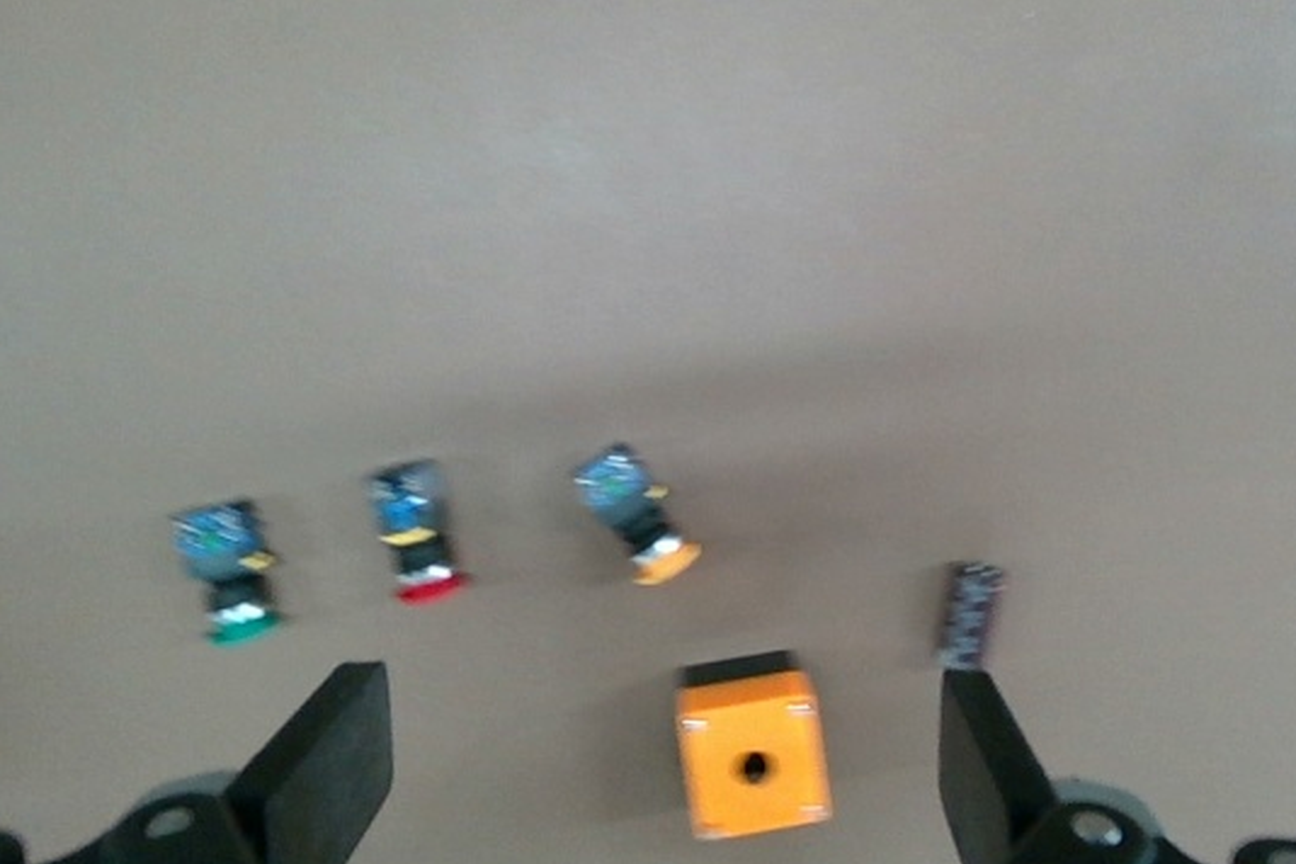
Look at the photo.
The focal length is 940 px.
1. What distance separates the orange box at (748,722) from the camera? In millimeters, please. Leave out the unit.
529
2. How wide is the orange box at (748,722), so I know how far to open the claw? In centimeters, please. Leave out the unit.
8.1
